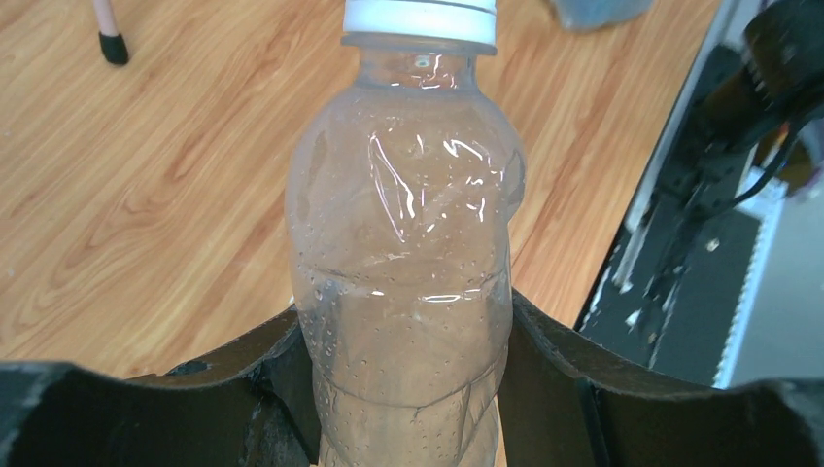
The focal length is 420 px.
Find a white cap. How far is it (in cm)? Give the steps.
Pixel: (459, 19)
Edge pixels: (344, 18), (495, 23)
Size in the image = √((495 - 344)² + (23 - 18)²) = 151 px
Actual size ≈ 2.8 cm
Distance from the camera = focal length · actual size / size in the image = 420 · 2.8 / 151 = 7.8 cm
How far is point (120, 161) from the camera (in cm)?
35.9
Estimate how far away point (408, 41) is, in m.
0.075
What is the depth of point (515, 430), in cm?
10.5
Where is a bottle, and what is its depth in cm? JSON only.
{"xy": [404, 192], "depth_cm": 7.5}
